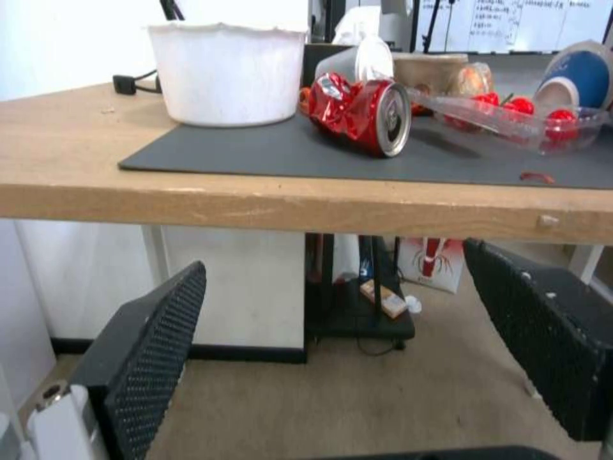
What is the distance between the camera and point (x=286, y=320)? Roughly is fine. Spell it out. One hundred eight centimetres.
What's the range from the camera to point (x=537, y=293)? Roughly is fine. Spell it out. Eight centimetres.
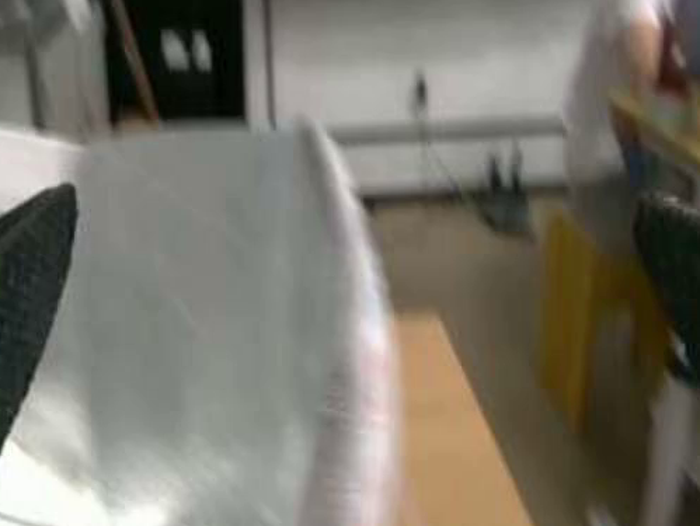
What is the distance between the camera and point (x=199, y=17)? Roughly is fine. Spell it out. Two hundred fifty-six centimetres.
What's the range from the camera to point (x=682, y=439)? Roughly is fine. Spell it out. One hundred thirty-one centimetres.
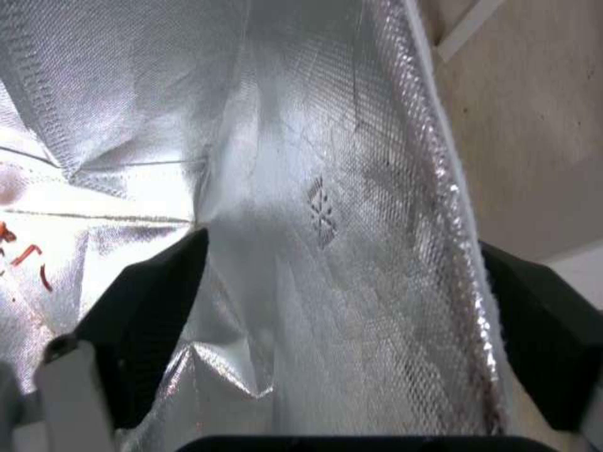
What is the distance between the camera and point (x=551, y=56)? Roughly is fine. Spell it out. Eighty-five centimetres.
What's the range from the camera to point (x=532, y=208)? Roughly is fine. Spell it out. Sixty centimetres.
